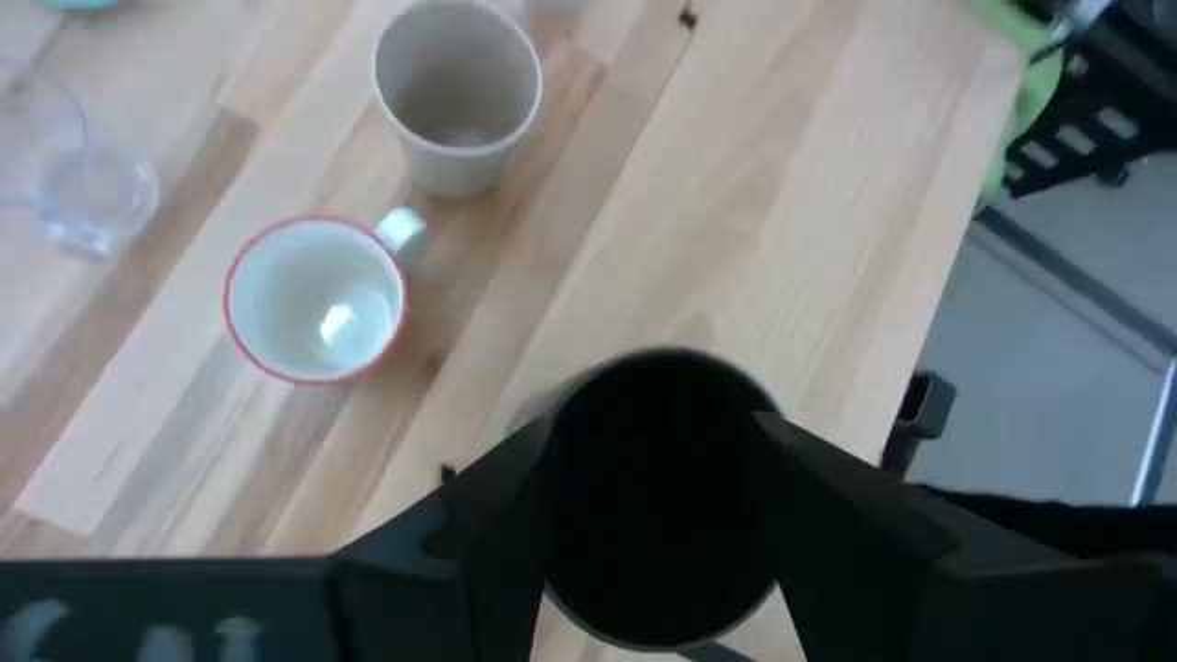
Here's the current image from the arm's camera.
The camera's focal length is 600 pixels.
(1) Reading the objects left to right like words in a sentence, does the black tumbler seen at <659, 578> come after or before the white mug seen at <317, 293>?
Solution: After
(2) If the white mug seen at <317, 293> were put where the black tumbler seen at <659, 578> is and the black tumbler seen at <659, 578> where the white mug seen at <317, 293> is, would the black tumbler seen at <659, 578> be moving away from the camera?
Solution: Yes
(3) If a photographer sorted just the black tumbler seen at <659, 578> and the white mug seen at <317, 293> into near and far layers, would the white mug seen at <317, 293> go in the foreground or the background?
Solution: The background
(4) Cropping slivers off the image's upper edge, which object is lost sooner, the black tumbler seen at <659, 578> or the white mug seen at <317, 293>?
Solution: The white mug
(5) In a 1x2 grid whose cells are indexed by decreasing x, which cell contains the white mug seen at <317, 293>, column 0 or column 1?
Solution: Column 1
